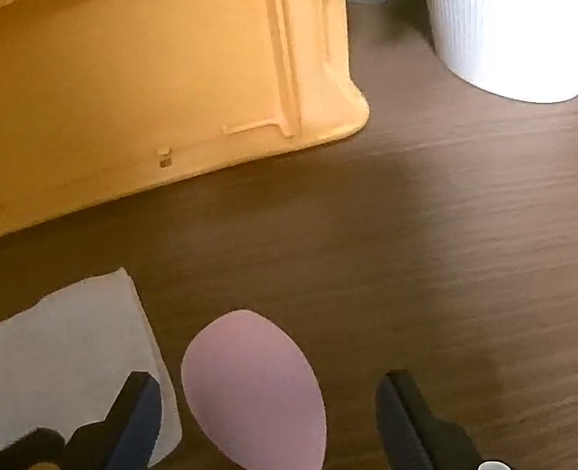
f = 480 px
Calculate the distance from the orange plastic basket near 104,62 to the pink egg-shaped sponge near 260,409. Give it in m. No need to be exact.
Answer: ~0.14 m
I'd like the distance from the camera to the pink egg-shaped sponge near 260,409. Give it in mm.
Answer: ~124 mm
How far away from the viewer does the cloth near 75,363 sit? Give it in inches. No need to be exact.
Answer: ~6 in
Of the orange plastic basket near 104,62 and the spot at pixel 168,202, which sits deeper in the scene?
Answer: the spot at pixel 168,202
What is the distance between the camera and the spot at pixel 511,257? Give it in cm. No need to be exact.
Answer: ~18 cm
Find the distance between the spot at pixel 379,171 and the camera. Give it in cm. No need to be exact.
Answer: ~22 cm
